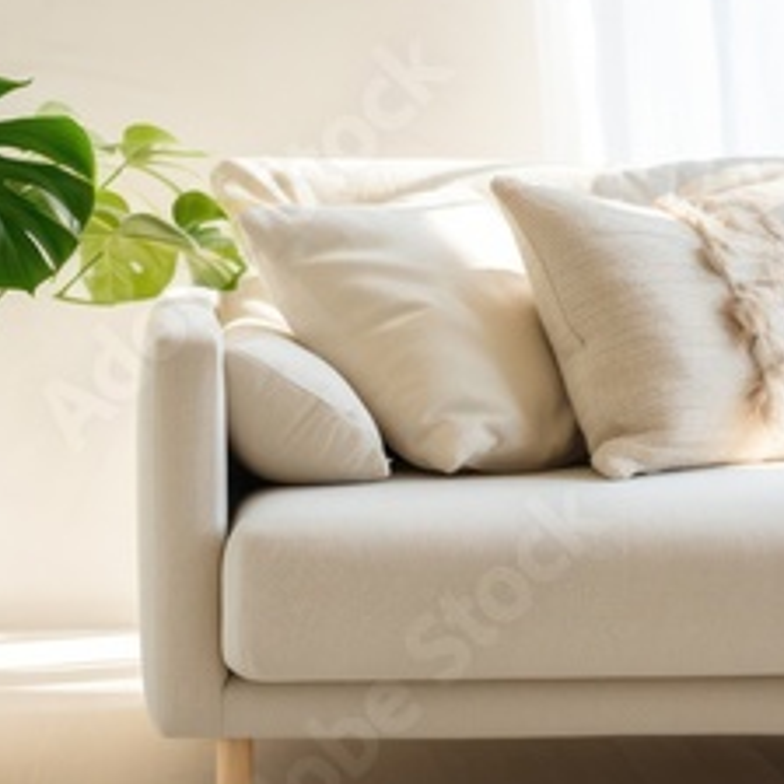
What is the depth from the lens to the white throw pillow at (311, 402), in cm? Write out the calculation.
Edges: (227, 434), (381, 434)
True size parallel to the image plane: about 19.6 cm
Apparent size = 381 - 227 = 154 px
Focal length: about 2210 px
Distance = focal length * true size / apparent size = 2210 * 19.6 / 154 = 281.3 cm
